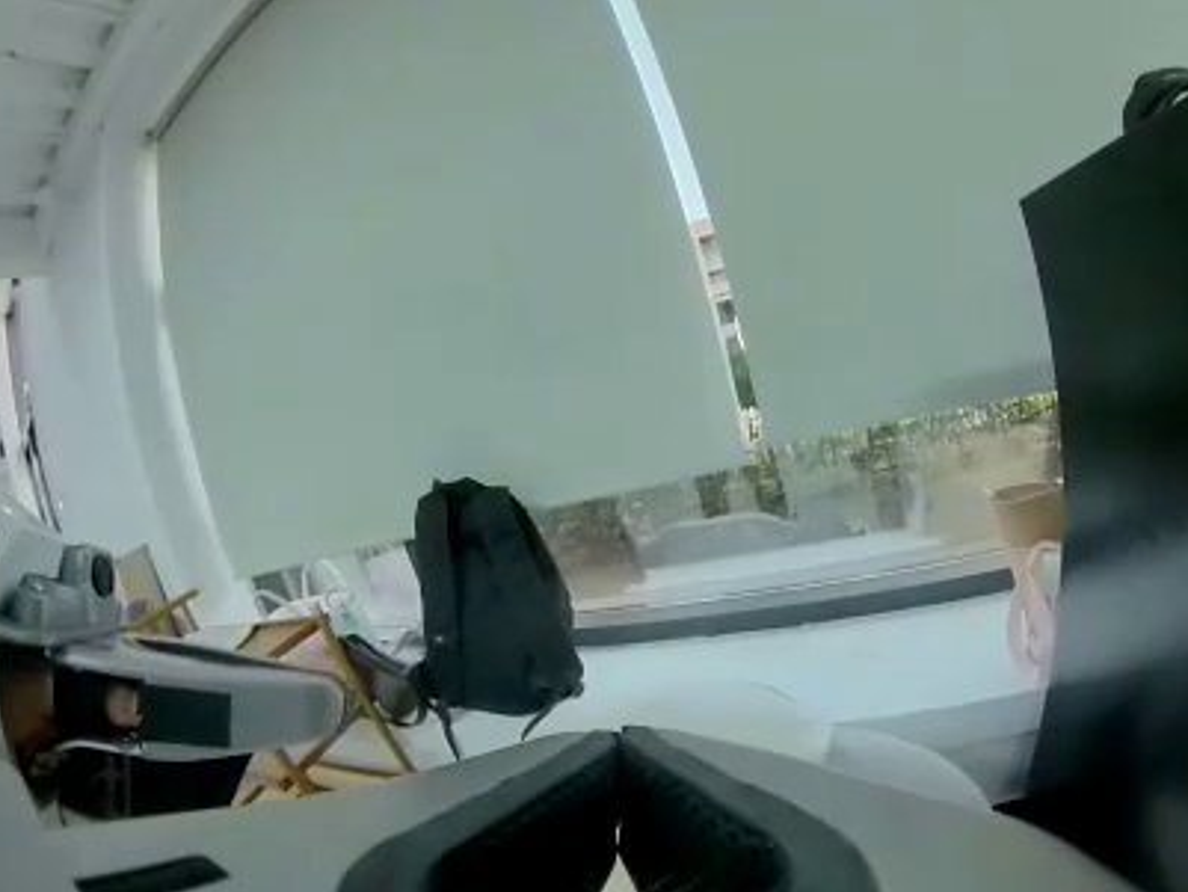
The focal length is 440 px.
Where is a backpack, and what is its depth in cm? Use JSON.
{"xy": [496, 603], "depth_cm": 86.6}
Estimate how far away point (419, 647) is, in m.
1.069
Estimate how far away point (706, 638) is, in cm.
95.5
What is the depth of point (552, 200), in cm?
73.0
